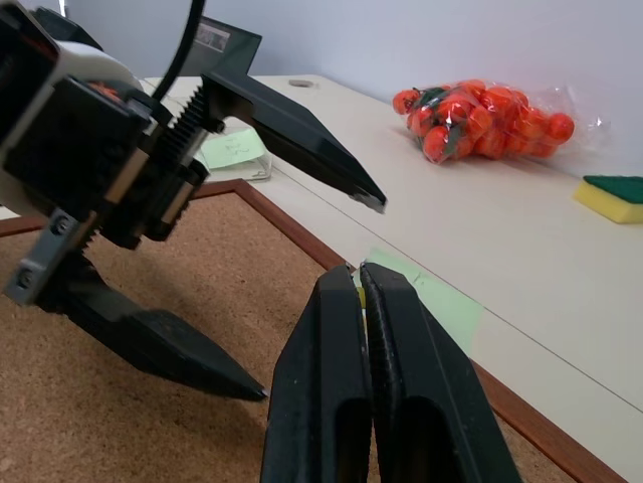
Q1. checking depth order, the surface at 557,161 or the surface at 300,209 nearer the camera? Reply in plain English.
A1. The surface at 557,161 and the surface at 300,209 differ in depth, and the closer of them is the surface at 300,209.

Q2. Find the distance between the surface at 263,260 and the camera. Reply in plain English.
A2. From the lens, the surface at 263,260 is about 0.262 metres away.

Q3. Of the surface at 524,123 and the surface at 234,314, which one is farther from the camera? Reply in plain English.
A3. Of the pair the surface at 234,314 and the surface at 524,123, the one farther out is the surface at 524,123.

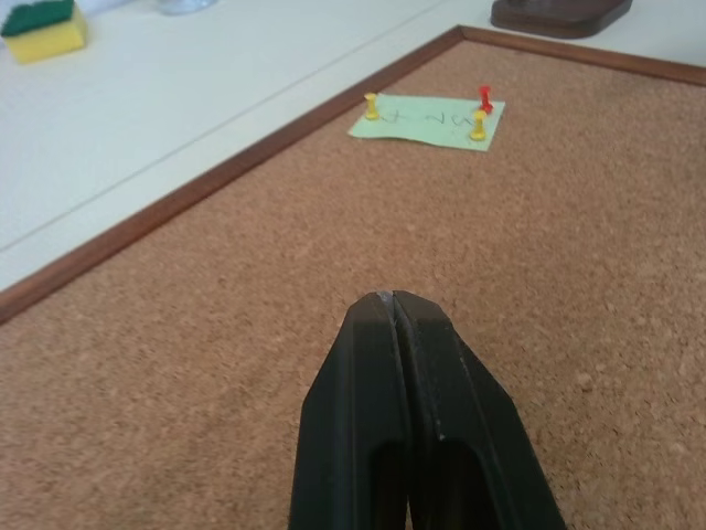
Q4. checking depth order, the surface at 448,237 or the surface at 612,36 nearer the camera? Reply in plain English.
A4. The surface at 448,237 and the surface at 612,36 differ in depth, and the closer of them is the surface at 448,237.

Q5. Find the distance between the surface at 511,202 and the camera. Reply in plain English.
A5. From the lens, the surface at 511,202 is about 0.182 metres away.

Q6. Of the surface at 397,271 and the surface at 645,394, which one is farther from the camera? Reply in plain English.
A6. Of the pair the surface at 645,394 and the surface at 397,271, the one farther out is the surface at 397,271.

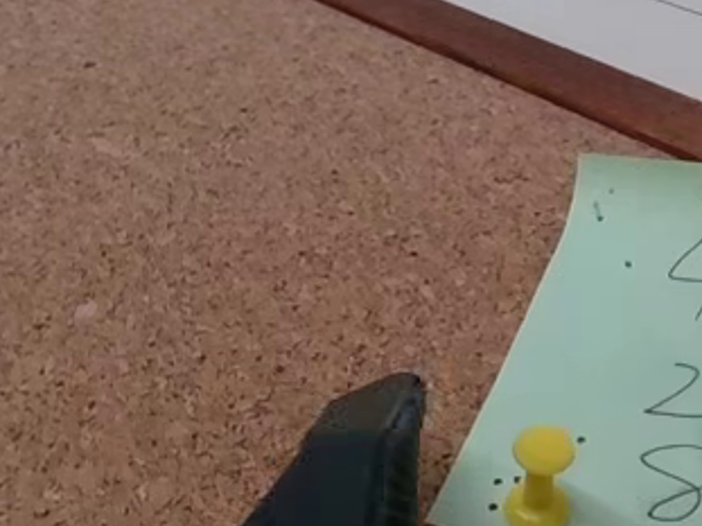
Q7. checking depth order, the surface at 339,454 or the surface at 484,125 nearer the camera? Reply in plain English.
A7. The surface at 339,454 and the surface at 484,125 differ in depth, and the closer of them is the surface at 339,454.

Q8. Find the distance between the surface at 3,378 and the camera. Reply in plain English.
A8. From the lens, the surface at 3,378 is about 0.126 metres away.

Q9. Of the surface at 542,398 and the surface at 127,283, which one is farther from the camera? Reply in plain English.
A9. Of the pair the surface at 127,283 and the surface at 542,398, the one farther out is the surface at 127,283.

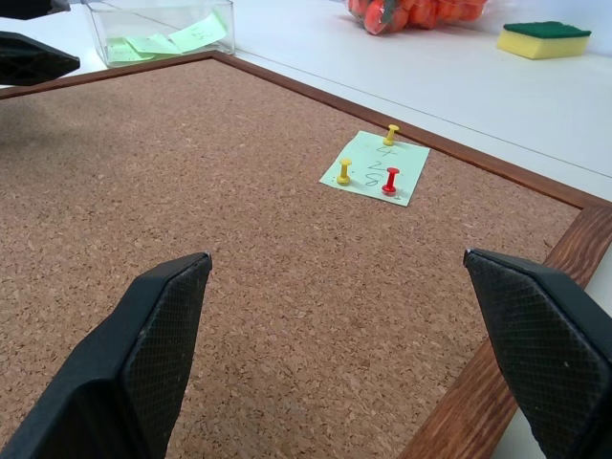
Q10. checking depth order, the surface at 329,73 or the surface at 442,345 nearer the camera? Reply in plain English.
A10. The surface at 329,73 and the surface at 442,345 differ in depth, and the closer of them is the surface at 442,345.

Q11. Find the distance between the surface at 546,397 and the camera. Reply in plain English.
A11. From the lens, the surface at 546,397 is about 0.069 metres away.

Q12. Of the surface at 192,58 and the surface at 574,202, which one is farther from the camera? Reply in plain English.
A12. Of the pair the surface at 574,202 and the surface at 192,58, the one farther out is the surface at 192,58.

